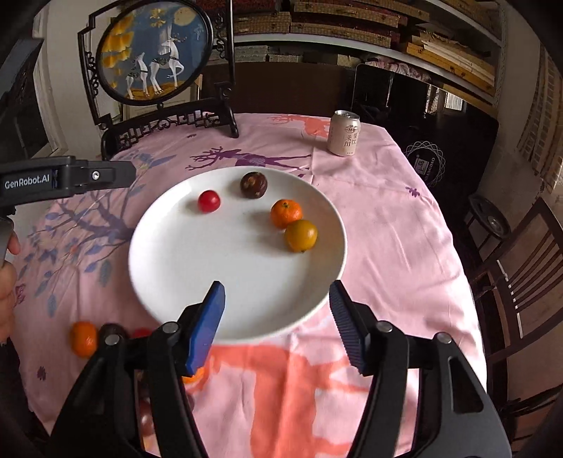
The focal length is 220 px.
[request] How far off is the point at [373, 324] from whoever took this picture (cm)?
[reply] 7.4 centimetres, roughly.
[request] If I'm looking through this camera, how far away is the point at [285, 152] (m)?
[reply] Roughly 0.427 metres from the viewpoint.
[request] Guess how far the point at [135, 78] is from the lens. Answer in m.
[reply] 0.342 metres.
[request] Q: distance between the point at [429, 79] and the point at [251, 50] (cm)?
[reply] Close to 105.3 centimetres.
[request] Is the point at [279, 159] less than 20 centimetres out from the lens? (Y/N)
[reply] N
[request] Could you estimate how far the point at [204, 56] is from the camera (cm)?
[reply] 37.7 centimetres, roughly.
